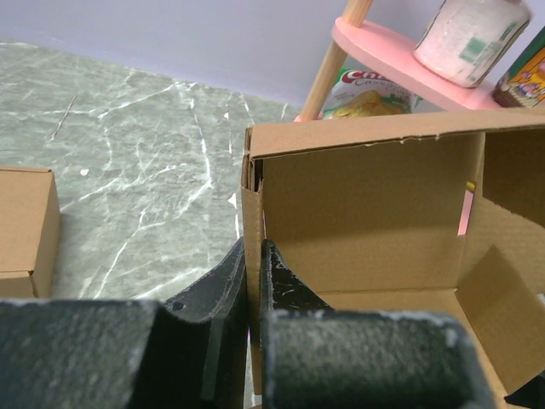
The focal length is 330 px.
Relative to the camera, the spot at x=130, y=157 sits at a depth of 42.5 centimetres.
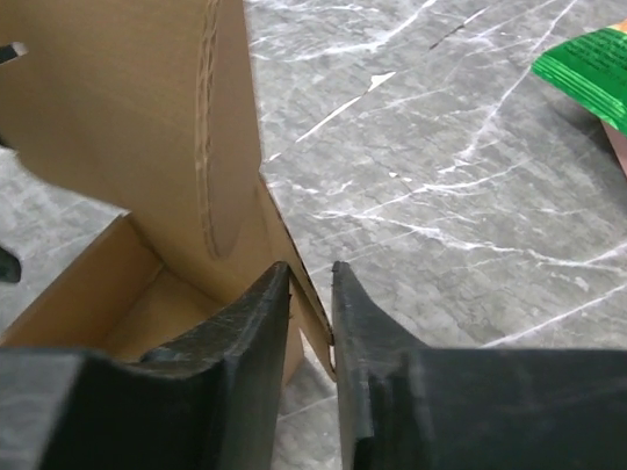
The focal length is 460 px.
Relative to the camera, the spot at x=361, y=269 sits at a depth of 27.9 centimetres.
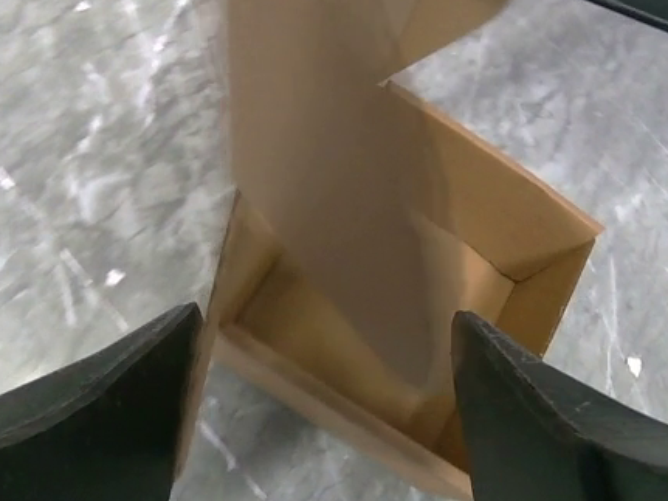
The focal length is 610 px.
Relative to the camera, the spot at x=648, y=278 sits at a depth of 31.1 centimetres.
